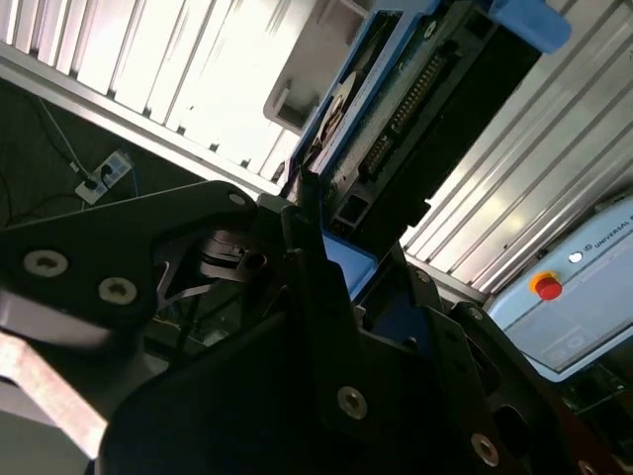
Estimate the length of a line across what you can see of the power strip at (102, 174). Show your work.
Actual span ~ 7.4 cm
Endpoints: (96, 168), (112, 185)
Span in pixels = sqrt((112 - 96)**2 + (185 - 168)**2) = 23 px
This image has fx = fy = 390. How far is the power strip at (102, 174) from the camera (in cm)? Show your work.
Depth = focal length * actual span / span in pixels = 390 * 7.4 / 23 = 125.5 cm
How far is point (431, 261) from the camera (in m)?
0.543
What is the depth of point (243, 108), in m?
0.429
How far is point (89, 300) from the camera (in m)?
0.065
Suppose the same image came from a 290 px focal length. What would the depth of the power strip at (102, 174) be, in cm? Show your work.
Depth = focal length * actual span / span in pixels = 290 * 7.4 / 23 = 93.3 cm
